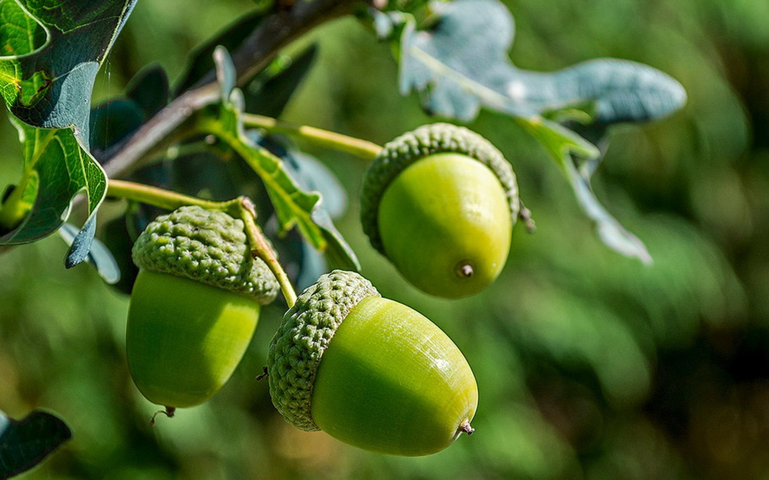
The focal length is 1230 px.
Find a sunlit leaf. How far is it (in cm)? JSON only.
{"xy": [274, 173], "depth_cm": 15.7}
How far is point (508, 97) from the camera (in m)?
0.19
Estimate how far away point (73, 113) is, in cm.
13.3
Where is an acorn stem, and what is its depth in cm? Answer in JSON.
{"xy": [228, 207], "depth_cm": 15.2}
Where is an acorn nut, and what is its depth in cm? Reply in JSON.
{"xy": [369, 370], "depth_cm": 13.6}
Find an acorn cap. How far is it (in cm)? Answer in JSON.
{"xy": [422, 149], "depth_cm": 16.7}
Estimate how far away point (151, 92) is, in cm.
18.9
